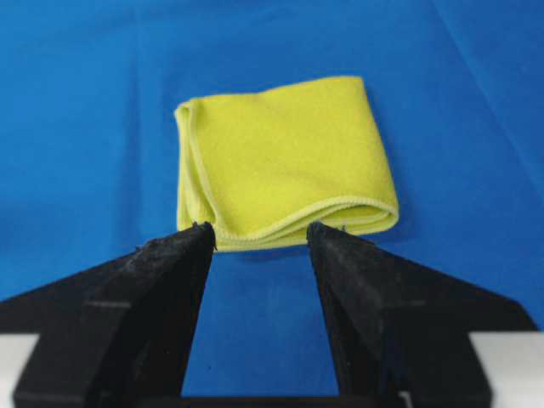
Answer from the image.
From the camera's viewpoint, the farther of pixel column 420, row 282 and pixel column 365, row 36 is pixel column 365, row 36.
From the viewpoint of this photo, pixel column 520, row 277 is 14 inches away.
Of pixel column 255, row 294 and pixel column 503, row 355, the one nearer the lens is pixel column 503, row 355.
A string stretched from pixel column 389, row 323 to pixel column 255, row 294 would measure 11 inches.
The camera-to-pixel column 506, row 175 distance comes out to 15 inches.
